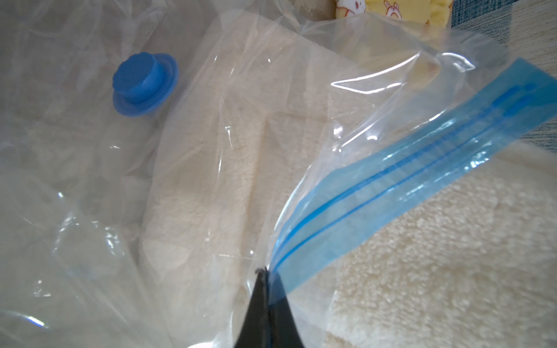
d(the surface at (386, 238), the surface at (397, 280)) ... 0.02 m
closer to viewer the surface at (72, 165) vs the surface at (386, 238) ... the surface at (386, 238)
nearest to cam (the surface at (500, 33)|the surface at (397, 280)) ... the surface at (397, 280)
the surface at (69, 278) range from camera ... 0.17 m
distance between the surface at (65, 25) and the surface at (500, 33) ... 0.83 m
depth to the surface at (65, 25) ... 0.15 m
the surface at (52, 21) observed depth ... 0.15 m
